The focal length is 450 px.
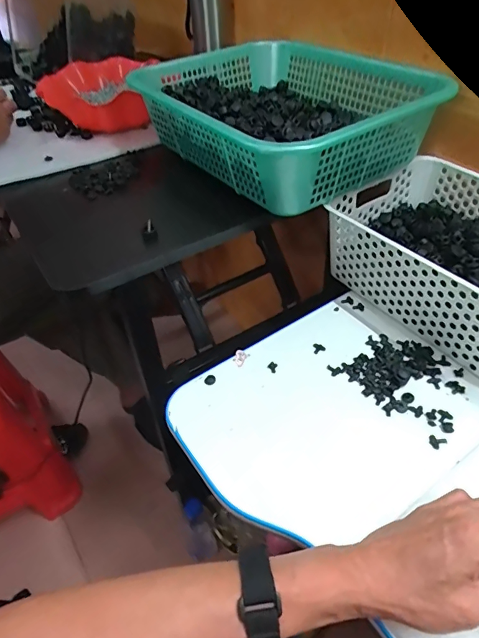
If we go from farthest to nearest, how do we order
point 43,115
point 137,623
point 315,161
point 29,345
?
point 29,345 → point 43,115 → point 315,161 → point 137,623

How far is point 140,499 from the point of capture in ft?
3.463

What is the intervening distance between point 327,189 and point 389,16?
0.302m

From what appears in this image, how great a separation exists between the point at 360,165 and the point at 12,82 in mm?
818

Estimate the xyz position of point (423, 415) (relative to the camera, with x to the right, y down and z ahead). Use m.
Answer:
(0.187, 0.097, 0.458)

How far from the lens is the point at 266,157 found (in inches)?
17.78

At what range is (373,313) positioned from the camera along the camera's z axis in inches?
22.44

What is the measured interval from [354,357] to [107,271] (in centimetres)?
29.5

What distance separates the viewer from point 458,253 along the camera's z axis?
525mm

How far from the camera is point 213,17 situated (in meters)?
0.825

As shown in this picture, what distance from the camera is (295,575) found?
0.309m

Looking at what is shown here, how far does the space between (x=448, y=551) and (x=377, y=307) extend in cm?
32.1

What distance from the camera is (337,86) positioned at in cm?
67.7

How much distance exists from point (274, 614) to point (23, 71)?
1097mm

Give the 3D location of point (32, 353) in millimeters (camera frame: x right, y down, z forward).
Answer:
(-534, 89, 1163)

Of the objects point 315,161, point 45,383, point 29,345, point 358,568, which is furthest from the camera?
point 45,383

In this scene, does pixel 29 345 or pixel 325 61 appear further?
pixel 29 345

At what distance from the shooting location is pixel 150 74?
0.662m

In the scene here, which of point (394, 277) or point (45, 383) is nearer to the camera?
point (394, 277)

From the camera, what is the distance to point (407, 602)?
0.965 feet

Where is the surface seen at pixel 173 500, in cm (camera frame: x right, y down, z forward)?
(-15.1, 41.2, 102.8)

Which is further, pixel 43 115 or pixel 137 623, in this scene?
pixel 43 115

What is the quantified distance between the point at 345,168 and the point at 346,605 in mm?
425
